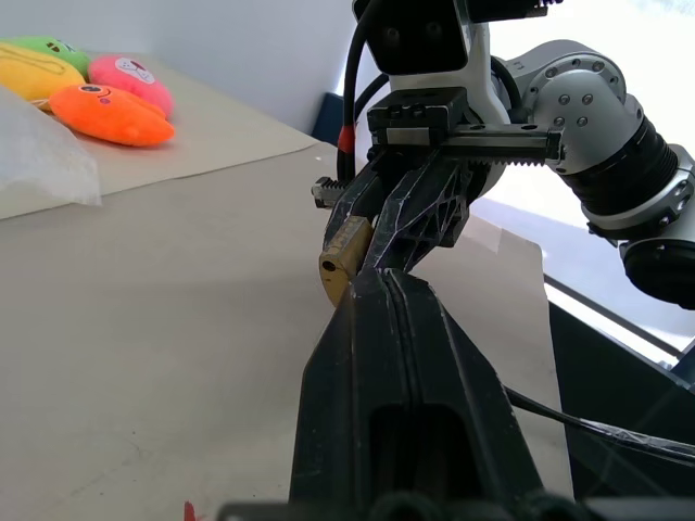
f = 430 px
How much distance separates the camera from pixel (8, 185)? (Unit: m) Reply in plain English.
From the lens, pixel (8, 185) is about 0.263 m away.
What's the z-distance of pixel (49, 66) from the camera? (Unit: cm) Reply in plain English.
Looking through the camera, pixel (49, 66) is about 44.1 cm away.
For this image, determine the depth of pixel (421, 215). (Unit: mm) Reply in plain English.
Pixel (421, 215) lies at roughly 143 mm from the camera.
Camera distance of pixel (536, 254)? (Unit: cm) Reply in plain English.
From the lens, pixel (536, 254) is about 63.4 cm away.
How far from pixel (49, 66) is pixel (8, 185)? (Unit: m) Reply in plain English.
distance from pixel (8, 185) to pixel (49, 66) is roughly 0.257 m
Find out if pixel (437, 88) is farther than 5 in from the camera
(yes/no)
yes
